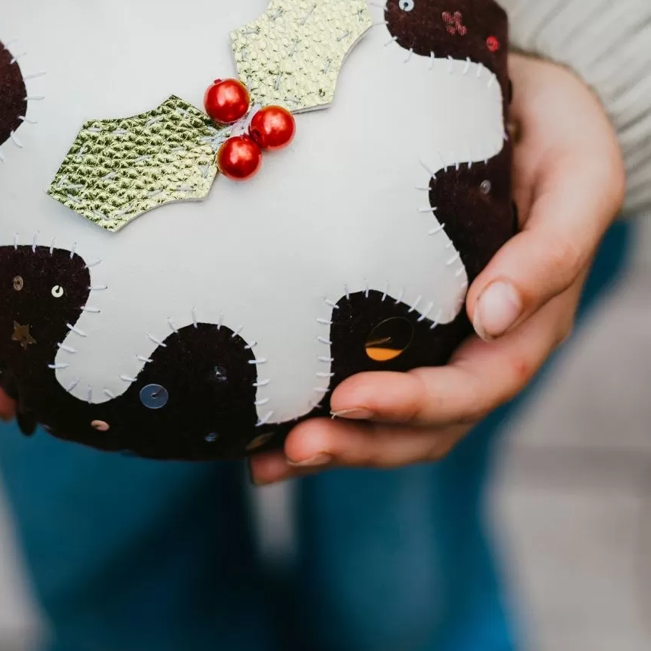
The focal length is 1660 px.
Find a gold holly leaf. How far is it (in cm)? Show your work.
Position in the image: (138, 164)
Edges: (51, 196), (217, 132)
Size in pixels = sqrt((217 - 51)^2 + (196 - 132)^2) = 178 px
Actual size: about 4.9 cm
Distance from the camera = focal length * actual size / size in pixels = 1660 * 4.9 / 178 = 45.7 cm
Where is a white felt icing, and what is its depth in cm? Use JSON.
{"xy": [240, 224], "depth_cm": 45.6}
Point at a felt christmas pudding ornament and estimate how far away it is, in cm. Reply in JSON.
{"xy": [218, 165], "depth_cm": 45.6}
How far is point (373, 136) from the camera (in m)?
0.46
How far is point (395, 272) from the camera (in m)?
0.47
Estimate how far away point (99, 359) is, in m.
0.47
